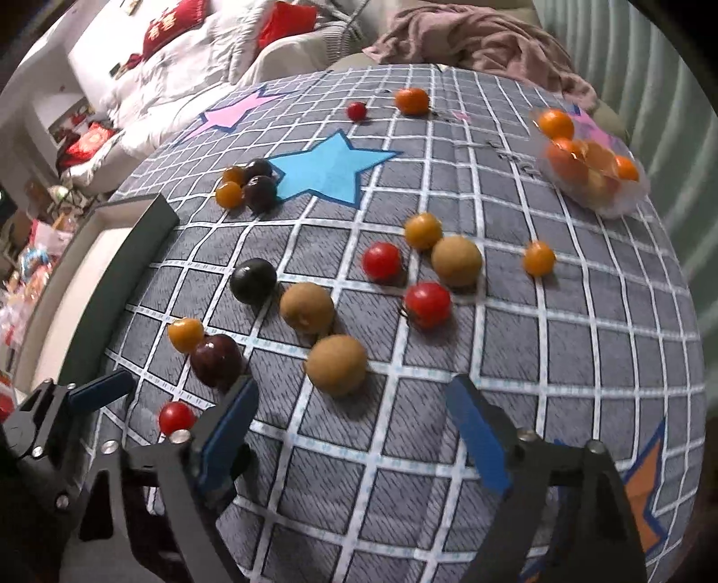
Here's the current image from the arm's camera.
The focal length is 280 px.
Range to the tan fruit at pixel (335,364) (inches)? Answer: 4.4 in
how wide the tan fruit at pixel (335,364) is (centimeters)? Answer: 2.7 cm
